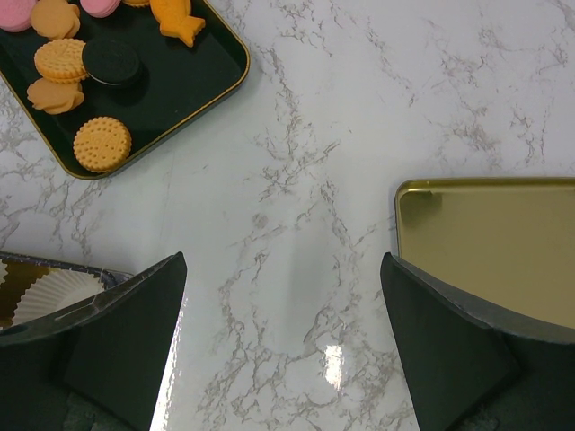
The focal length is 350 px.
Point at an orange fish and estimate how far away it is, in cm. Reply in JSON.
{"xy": [172, 20], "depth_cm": 31.3}
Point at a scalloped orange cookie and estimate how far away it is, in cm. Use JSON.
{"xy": [102, 141], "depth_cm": 29.2}
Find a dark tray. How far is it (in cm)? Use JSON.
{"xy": [184, 80], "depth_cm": 31.6}
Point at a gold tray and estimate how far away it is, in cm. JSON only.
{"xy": [494, 237], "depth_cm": 28.3}
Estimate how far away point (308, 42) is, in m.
0.327
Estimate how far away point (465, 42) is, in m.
0.326
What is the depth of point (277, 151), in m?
0.304
